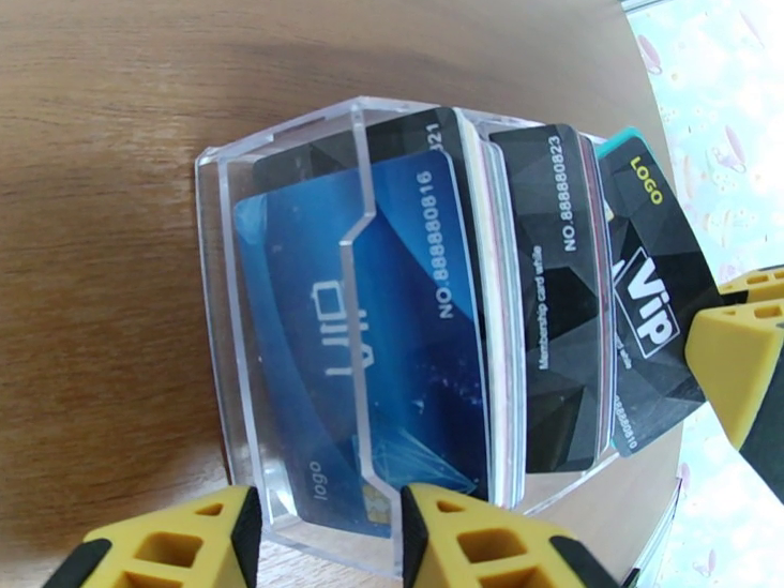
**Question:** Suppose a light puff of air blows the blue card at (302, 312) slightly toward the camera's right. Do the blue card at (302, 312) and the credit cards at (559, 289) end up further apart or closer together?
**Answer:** closer together

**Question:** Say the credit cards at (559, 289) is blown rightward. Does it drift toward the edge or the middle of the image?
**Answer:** the edge

